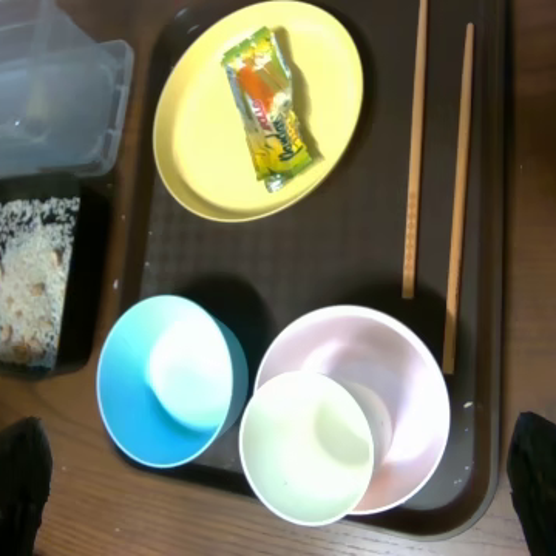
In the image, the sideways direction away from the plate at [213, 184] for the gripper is right.
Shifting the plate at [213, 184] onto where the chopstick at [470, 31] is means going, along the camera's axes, 18.3 centimetres right, 9.2 centimetres up and 7.5 centimetres back.
